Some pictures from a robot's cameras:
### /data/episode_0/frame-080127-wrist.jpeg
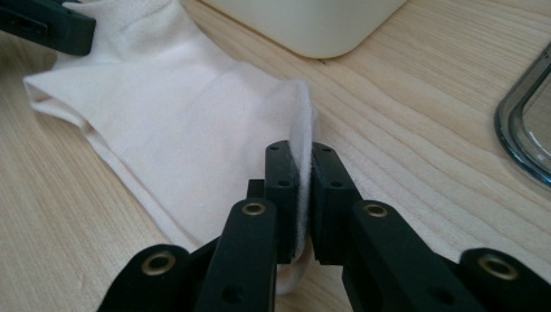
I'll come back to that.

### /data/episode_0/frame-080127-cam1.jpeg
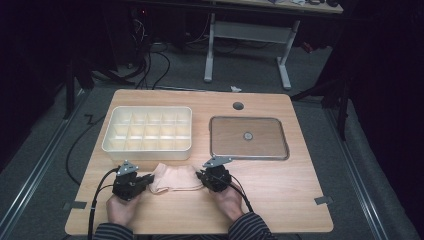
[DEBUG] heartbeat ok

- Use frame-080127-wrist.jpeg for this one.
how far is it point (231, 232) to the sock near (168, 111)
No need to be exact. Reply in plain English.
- Taking depth into account, point (231, 232) and the sock near (168, 111) are 90 mm apart.
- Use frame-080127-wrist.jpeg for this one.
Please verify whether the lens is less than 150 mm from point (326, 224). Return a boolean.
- True
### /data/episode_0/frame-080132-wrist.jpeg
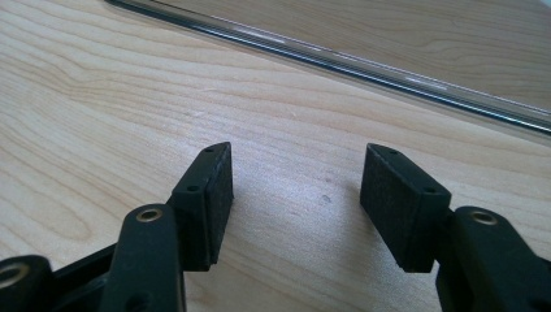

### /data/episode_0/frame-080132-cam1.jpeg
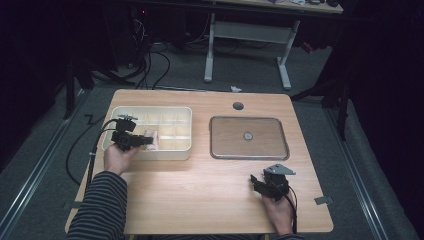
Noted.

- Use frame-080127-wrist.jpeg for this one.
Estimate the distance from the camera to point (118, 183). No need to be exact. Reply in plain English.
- From the lens, point (118, 183) is about 125 mm away.
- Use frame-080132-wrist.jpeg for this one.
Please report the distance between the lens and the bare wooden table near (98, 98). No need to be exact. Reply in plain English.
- The bare wooden table near (98, 98) sits 131 mm from the camera.
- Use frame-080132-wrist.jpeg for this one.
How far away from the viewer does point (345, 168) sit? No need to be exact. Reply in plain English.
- Relative to the camera, point (345, 168) sits at a depth of 113 mm.
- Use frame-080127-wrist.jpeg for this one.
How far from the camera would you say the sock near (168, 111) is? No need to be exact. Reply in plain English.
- As far as I can tell, the sock near (168, 111) is 134 mm from the camera.
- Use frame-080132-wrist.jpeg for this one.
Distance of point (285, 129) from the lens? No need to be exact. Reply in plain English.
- The camera sees point (285, 129) at a depth of 122 mm.
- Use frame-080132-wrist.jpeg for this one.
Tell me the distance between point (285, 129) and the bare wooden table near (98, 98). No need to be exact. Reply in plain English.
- From point (285, 129) to the bare wooden table near (98, 98) it is 89 mm.
